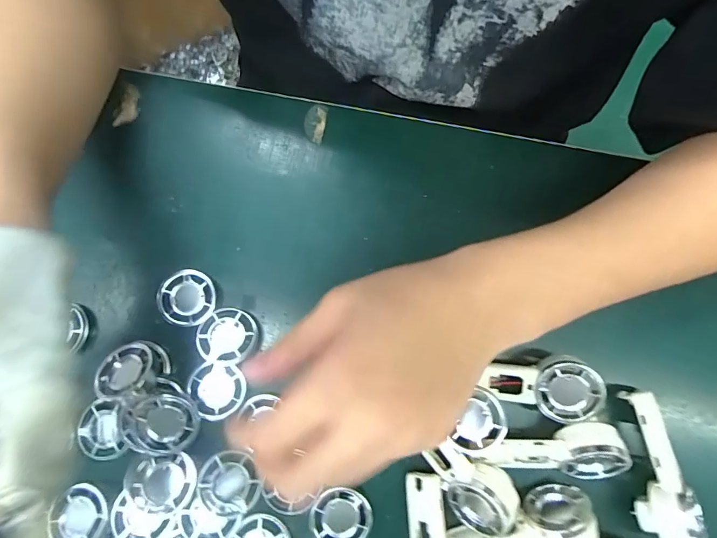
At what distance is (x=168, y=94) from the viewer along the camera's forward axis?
0.320m

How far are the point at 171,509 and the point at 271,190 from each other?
0.725ft

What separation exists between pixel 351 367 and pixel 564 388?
6.33 inches

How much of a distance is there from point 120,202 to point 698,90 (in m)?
0.386

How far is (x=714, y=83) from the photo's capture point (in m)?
0.226

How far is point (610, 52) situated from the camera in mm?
327

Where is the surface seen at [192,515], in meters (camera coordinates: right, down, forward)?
(-0.104, 0.153, 0.258)

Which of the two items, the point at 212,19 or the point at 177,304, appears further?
the point at 212,19

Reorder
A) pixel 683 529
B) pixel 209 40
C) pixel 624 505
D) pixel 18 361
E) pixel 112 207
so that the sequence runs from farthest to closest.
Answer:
pixel 209 40, pixel 112 207, pixel 624 505, pixel 683 529, pixel 18 361

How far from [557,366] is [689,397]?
11.1cm

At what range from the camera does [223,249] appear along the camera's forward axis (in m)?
0.302

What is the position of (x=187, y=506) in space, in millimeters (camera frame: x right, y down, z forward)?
(-106, 148, 257)

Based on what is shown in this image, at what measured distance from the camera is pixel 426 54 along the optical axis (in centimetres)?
28.0

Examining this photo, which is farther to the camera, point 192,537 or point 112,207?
point 112,207

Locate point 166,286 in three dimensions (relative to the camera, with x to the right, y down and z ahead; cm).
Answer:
(-13.3, 1.2, 28.7)

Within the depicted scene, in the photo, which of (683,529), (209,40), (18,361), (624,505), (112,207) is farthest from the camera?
(209,40)

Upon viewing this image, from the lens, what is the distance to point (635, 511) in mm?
263

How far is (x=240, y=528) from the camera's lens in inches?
10.35

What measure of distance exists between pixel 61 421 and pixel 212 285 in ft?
0.438

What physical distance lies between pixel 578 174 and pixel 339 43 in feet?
0.611

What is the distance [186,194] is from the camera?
31.0cm

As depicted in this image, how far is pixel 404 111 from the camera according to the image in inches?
14.46

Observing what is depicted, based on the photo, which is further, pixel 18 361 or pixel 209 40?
pixel 209 40
